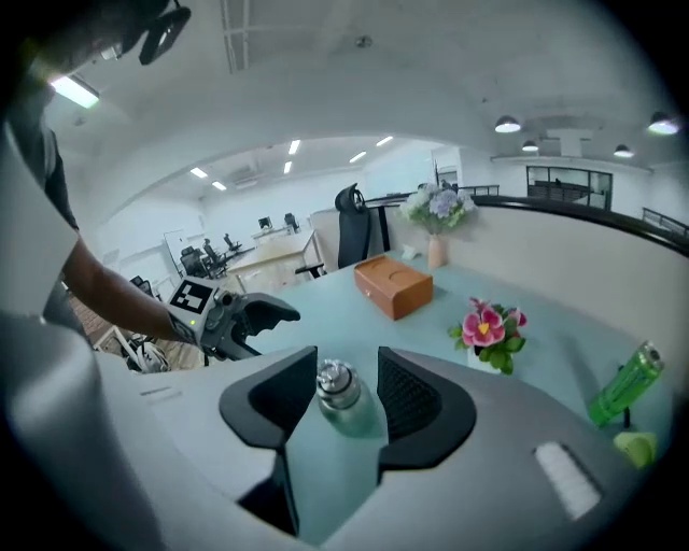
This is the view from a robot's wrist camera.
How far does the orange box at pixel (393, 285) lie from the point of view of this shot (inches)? Roughly 16.7 in from the viewpoint.
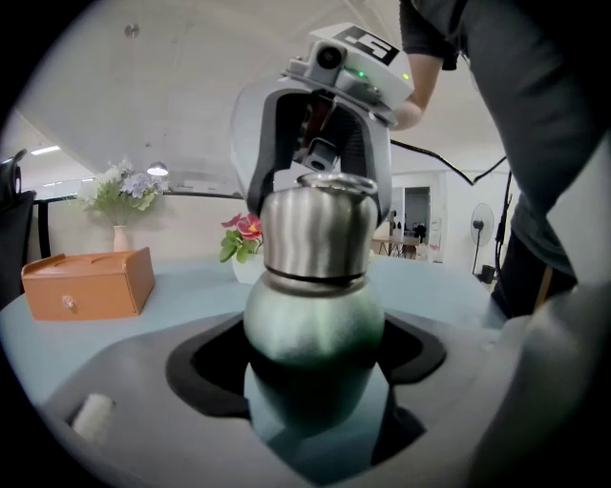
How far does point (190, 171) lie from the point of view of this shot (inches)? Roughly 145.8 in from the viewpoint.
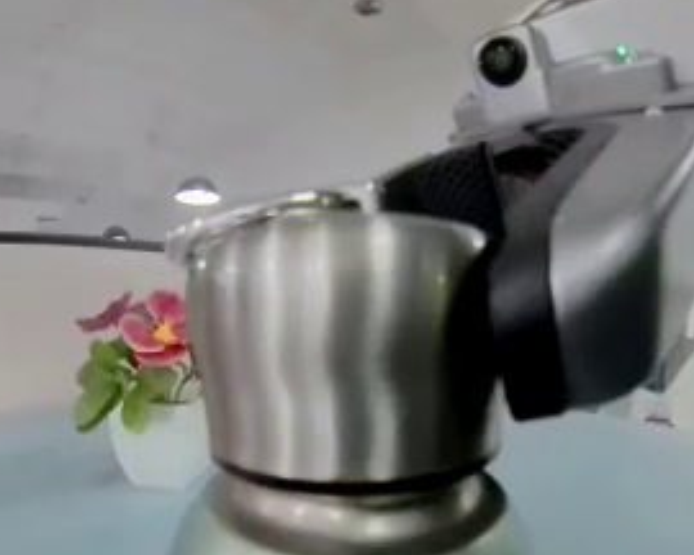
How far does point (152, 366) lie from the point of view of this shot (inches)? Roughly 8.9 in from the viewpoint.
